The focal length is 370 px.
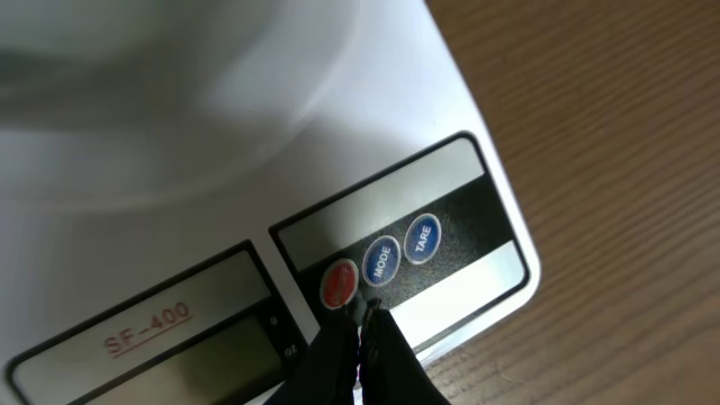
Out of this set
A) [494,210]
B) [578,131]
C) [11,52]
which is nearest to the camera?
[11,52]

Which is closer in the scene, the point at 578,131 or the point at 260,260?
the point at 260,260

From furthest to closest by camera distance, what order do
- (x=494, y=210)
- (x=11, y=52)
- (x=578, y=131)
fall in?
(x=578, y=131)
(x=494, y=210)
(x=11, y=52)

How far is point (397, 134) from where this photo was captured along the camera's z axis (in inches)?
4.26

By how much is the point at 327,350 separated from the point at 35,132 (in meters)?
0.08

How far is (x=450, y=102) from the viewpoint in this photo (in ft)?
0.36

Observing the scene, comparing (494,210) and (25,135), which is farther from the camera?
(494,210)

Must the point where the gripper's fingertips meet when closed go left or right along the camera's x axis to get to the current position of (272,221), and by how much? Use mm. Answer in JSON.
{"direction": "left", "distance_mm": 24}

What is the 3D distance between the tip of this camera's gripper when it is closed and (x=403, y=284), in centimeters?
2.3

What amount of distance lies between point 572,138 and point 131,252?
15.5 cm

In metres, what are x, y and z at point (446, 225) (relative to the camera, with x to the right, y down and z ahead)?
(0.025, 0.007, 0.113)

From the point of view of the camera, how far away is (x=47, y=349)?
0.09 m

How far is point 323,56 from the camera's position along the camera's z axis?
3.98 inches

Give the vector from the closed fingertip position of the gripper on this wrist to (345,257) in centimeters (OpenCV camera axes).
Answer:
(-0.4, -1.8, 1.2)

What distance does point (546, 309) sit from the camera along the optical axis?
138 mm

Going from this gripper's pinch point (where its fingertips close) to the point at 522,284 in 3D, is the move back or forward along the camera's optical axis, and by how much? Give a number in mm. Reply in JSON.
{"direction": "forward", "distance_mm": 25}

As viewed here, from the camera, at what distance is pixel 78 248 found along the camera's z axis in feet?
0.30

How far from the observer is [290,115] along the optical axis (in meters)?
0.10

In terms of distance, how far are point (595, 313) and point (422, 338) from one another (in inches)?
3.03

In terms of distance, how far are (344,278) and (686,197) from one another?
0.15m

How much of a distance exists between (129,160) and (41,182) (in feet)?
0.06

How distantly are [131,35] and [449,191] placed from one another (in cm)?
9.5

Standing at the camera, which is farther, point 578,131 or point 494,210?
point 578,131

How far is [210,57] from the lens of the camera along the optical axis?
0.09 metres

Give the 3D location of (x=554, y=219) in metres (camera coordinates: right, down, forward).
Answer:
(0.073, 0.007, 0.140)

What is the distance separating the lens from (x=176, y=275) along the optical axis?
0.10 meters

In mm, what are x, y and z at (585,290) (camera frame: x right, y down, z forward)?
(86, 34, 141)
